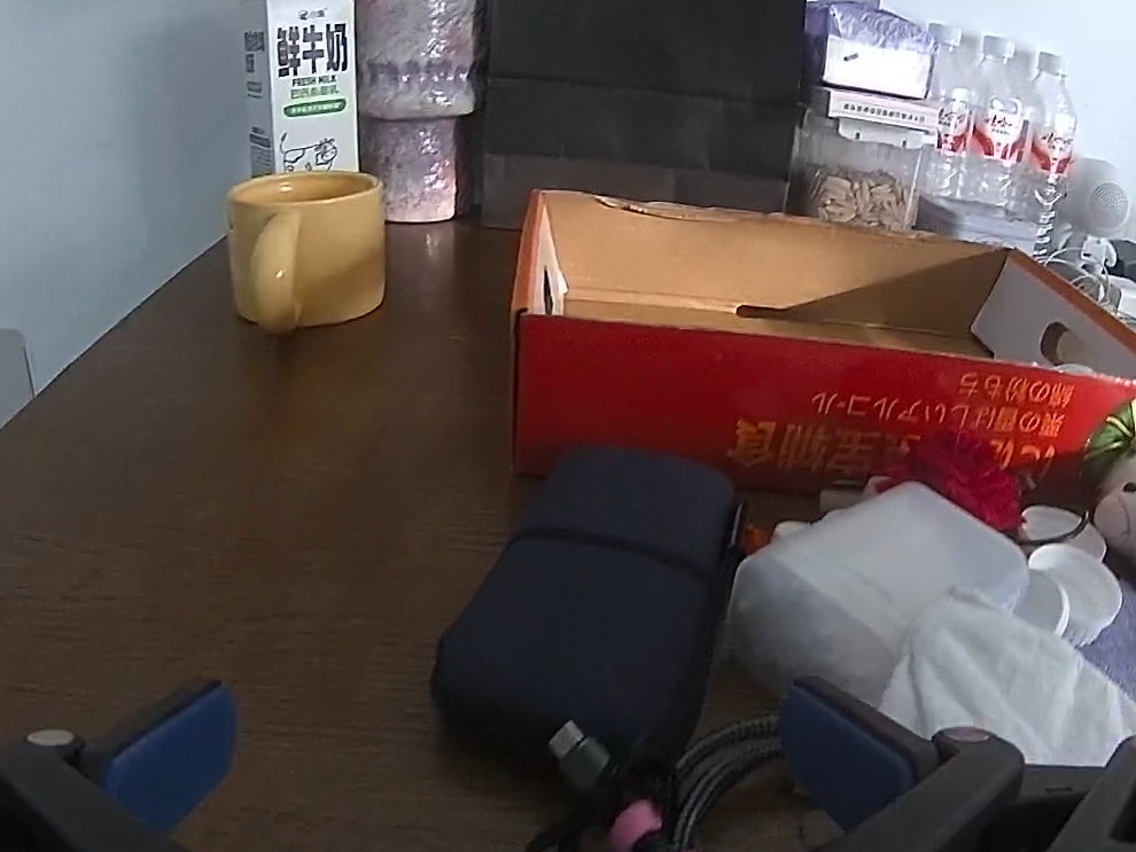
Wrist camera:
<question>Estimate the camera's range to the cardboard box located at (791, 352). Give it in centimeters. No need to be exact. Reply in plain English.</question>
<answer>The camera sees the cardboard box located at (791, 352) at a depth of 31 cm.</answer>
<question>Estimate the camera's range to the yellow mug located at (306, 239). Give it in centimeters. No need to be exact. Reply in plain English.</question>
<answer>The camera sees the yellow mug located at (306, 239) at a depth of 46 cm.</answer>
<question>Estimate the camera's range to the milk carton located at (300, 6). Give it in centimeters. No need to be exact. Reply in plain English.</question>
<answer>The camera sees the milk carton located at (300, 6) at a depth of 56 cm.</answer>
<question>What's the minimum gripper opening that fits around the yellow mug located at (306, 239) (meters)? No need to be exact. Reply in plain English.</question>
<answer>The yellow mug located at (306, 239) has a width of 0.09 m.</answer>
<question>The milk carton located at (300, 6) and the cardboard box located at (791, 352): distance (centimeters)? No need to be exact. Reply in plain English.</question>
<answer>The milk carton located at (300, 6) and the cardboard box located at (791, 352) sit about 47 cm from each other.</answer>
